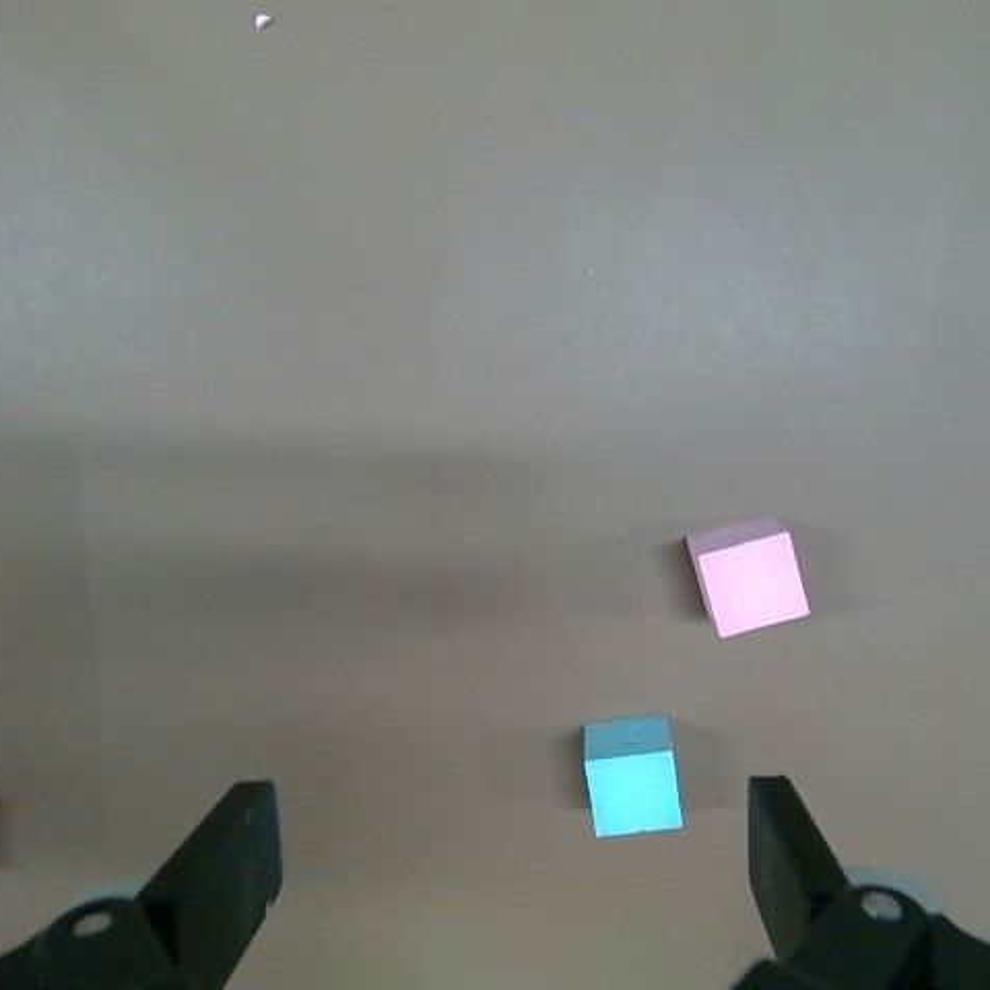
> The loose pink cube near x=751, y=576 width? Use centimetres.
Around 7 centimetres, I'd say.
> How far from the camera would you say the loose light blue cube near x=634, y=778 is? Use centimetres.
About 56 centimetres.
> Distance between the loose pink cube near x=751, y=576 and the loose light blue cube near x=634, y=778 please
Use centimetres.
I'd say 17 centimetres.
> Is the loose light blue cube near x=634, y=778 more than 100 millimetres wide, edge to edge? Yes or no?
no
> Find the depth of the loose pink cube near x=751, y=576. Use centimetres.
About 53 centimetres from the camera.
